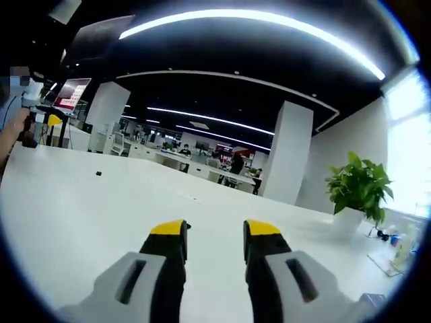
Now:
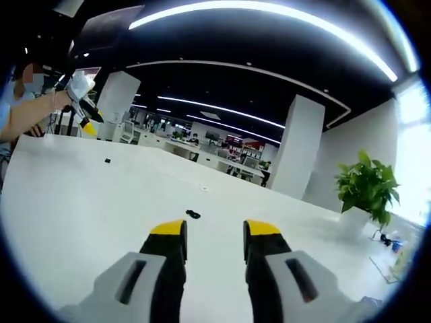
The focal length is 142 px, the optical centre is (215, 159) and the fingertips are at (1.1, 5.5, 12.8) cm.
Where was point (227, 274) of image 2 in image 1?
[225, 277]
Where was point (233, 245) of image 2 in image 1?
[228, 250]
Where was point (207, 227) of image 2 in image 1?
[200, 235]
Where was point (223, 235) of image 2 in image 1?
[218, 241]
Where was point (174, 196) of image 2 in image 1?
[166, 206]
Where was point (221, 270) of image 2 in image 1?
[218, 273]
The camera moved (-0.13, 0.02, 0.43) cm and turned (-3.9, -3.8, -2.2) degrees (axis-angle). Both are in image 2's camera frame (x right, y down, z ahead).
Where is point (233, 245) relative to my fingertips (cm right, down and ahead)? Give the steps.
Match in image 1: (228, 250)
Lens distortion: too large to triangulate
Depth ≈ 22.3 cm
Right of the camera ≈ 3.3 cm
Down from the camera ≈ 15.6 cm
Offset = (right, down, depth) - fingertips = (3.3, 15.6, 22.3) - (1.1, 5.5, 12.8) = (2.2, 10.1, 9.5) cm
Is that point where the fingertips would close? no
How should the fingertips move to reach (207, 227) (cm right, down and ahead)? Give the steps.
Match in image 1: (200, 235)
Lens distortion: too large to triangulate
Depth ≈ 26.3 cm
Right of the camera ≈ -1.6 cm
Down from the camera ≈ 13.6 cm
Offset = (right, down, depth) - fingertips = (-1.6, 13.6, 26.3) - (1.1, 5.5, 12.8) = (-2.7, 8.1, 13.5) cm
Is that point where the fingertips would close? no
